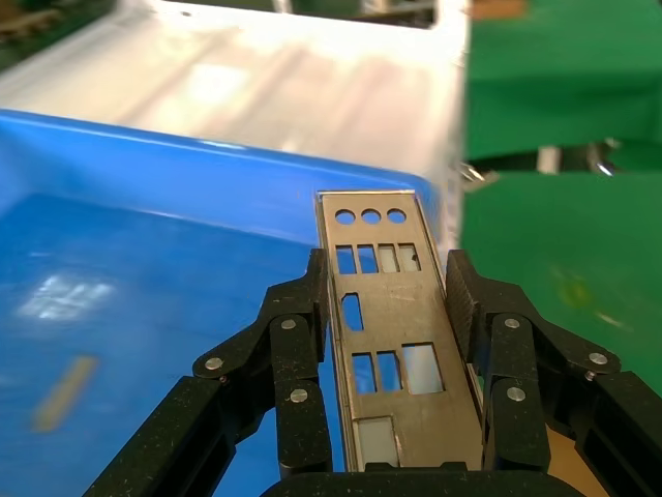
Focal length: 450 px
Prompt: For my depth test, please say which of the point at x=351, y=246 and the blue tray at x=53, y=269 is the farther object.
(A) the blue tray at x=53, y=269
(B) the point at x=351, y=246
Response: A

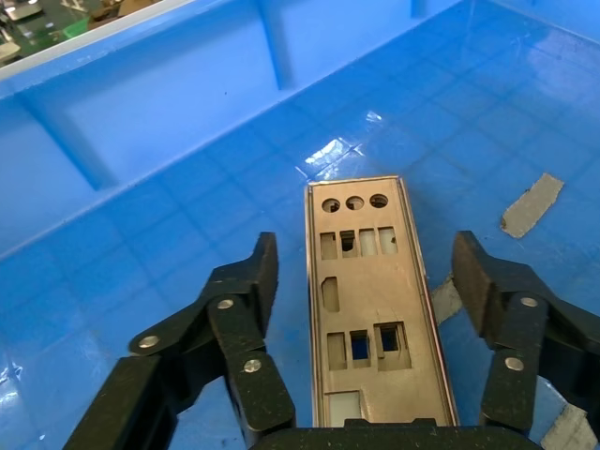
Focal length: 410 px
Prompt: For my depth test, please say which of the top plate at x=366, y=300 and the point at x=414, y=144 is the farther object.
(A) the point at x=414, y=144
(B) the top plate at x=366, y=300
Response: A

